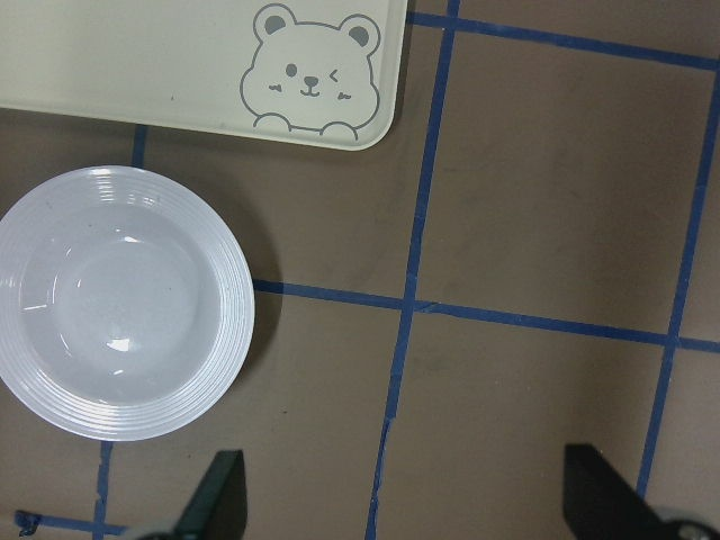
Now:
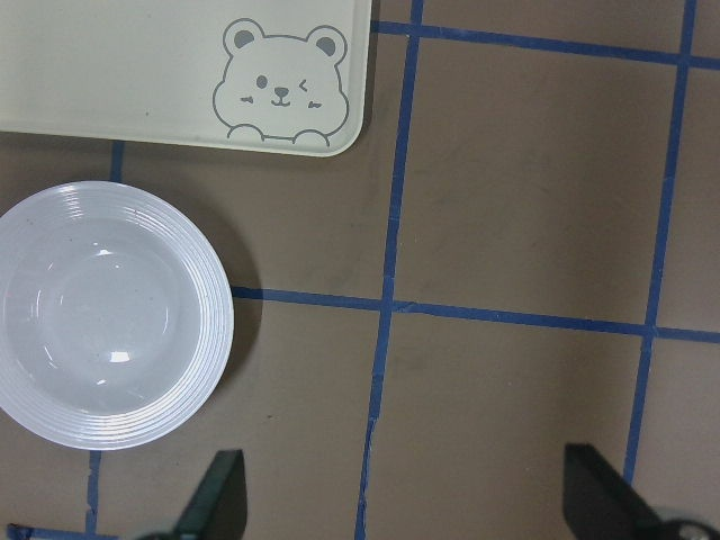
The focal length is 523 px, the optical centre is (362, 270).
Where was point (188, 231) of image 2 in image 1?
[211, 221]
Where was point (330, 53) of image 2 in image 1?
[362, 43]
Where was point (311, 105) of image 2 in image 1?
[340, 96]
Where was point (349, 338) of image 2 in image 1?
[369, 336]
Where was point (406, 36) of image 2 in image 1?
[442, 29]
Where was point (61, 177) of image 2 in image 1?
[82, 160]
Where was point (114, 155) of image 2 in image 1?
[136, 140]
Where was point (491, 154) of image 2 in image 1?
[522, 155]
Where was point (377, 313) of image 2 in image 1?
[398, 312]
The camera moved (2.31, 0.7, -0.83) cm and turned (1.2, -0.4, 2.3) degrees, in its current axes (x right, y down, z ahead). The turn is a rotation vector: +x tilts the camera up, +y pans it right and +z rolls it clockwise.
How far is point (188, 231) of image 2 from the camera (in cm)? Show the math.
Same point in image 1: (211, 221)
Lens distortion: small
Without the rotation = (211, 221) rotated by (-1.2, 0.4, -2.3) degrees = (214, 238)
Shift in x = 214 - 188 = 26 px
Pixels from centre = 214 - 362 = -148 px
Depth = (focal length · move right - pixels from centre · move ahead) / shift = (523 · 2.31 - (-148) · (-0.83)) / 26 = (1208.13 - 122.84) / 26 = 1085.29 / 26 = 41.7 cm
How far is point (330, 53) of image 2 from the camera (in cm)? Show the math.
Same point in image 1: (362, 43)
Lens distortion: small
Without the rotation = (362, 43) rotated by (-1.2, 0.4, -2.3) degrees = (357, 56)
Shift in x = 357 - 330 = 27 px
Pixels from centre = 357 - 362 = -5 px
Depth = (focal length · move right - pixels from centre · move ahead) / shift = (523 · 2.31 - (-5) · (-0.83)) / 27 = (1208.13 - 4.15) / 27 = 1203.98 / 27 = 44.6 cm
